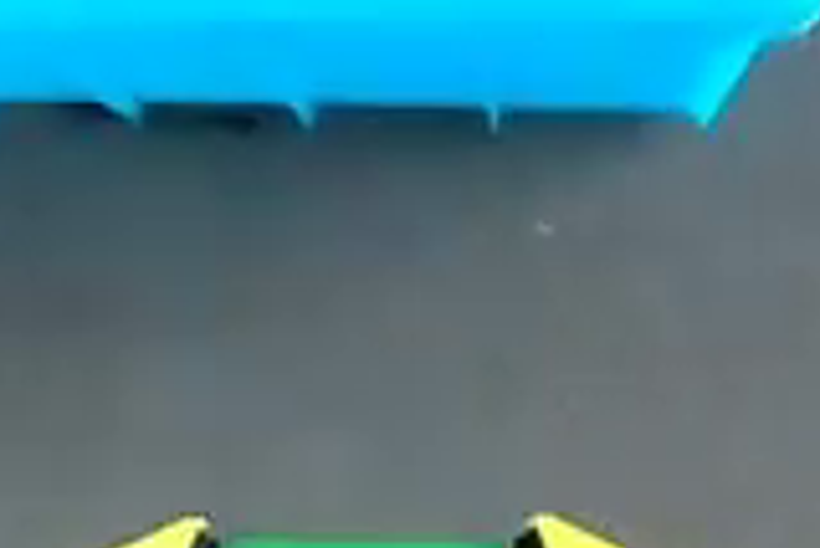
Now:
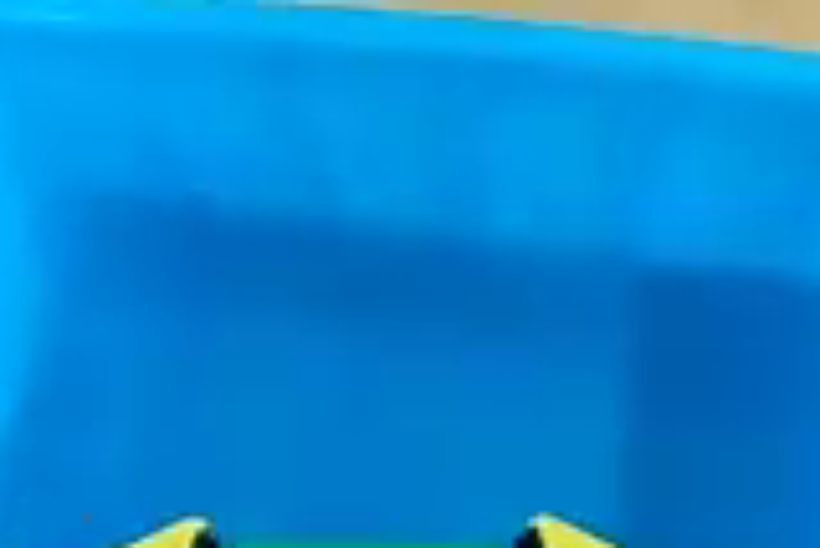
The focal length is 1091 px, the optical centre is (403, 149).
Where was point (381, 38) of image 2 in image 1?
out of view
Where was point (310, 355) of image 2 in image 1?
out of view
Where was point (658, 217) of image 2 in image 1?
out of view
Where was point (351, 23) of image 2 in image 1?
out of view
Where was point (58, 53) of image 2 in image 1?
out of view
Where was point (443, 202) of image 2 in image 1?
out of view
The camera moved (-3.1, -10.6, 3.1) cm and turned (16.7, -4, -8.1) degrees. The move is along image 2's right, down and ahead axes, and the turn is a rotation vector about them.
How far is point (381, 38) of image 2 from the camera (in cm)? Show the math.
Match in image 1: out of view, so can't triangulate
Depth by eye ≈ 19.0 cm
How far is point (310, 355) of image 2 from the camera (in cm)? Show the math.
Match in image 1: out of view, so can't triangulate
Depth by eye ≈ 23.4 cm
